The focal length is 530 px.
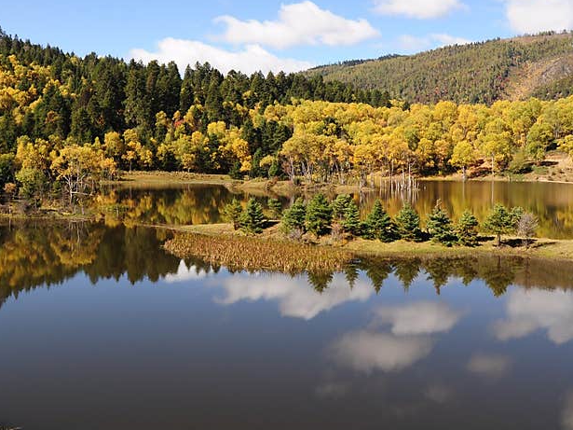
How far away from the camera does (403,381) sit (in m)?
25.9

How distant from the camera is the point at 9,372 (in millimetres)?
27566

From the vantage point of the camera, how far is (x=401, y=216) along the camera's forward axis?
56269mm

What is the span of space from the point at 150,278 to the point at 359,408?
28.3 metres

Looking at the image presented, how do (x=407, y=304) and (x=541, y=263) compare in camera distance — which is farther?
(x=541, y=263)

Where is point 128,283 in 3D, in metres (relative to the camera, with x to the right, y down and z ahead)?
(-13.50, 5.79, 45.77)

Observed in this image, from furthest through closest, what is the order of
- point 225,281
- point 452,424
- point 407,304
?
1. point 225,281
2. point 407,304
3. point 452,424

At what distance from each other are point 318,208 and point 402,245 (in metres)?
10.2

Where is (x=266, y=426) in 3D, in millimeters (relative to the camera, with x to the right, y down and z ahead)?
(-818, 8569, 21868)

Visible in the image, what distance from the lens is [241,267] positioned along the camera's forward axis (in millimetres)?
50784

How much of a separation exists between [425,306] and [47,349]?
2452 centimetres

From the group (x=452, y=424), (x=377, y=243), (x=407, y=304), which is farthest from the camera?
(x=377, y=243)

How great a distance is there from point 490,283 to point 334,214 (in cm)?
2212

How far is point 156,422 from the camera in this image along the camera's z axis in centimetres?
2236

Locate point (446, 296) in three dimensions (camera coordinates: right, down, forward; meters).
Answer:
(12.17, 6.14, 40.05)

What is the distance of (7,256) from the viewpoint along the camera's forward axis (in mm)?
53388

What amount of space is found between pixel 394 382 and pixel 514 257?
3037 centimetres

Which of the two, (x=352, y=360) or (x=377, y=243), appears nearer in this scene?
(x=352, y=360)

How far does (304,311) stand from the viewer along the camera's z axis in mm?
37234

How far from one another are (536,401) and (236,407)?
13357 mm

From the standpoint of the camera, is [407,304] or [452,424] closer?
[452,424]

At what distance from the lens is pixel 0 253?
180ft

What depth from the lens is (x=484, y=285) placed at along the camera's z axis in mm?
42500
